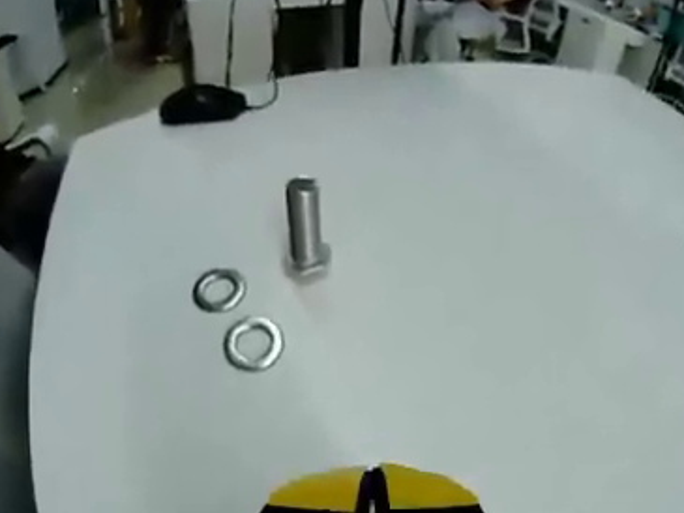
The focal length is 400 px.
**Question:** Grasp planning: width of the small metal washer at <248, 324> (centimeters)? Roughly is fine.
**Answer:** about 3 centimeters

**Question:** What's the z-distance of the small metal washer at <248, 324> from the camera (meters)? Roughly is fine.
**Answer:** about 0.23 meters

